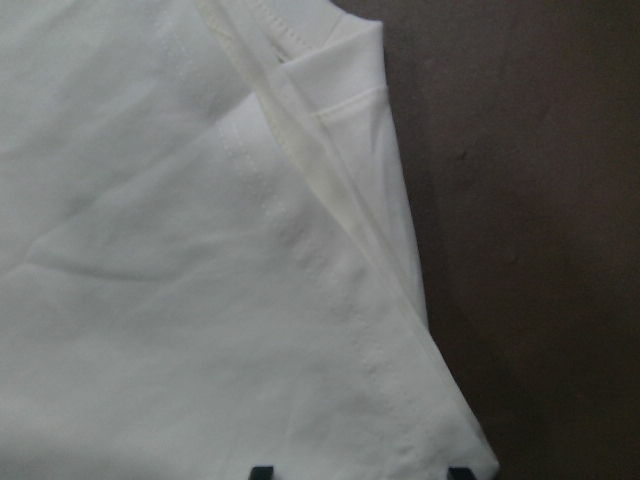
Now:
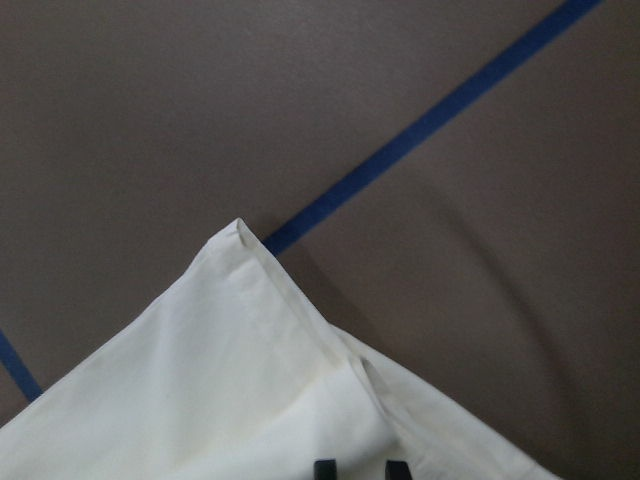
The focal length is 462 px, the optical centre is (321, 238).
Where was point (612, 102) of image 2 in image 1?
out of view
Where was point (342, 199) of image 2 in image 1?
out of view
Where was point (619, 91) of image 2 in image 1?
out of view
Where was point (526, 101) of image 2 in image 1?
out of view
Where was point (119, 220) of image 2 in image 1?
out of view
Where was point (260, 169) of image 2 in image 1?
out of view
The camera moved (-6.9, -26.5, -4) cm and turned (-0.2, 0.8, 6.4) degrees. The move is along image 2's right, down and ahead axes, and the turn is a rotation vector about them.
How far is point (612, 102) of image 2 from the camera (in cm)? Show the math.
Match in image 1: out of view, so can't triangulate
Estimated depth ≈ 20.2 cm
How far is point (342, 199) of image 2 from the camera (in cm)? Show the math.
Match in image 1: out of view, so can't triangulate
Estimated depth ≈ 21.5 cm
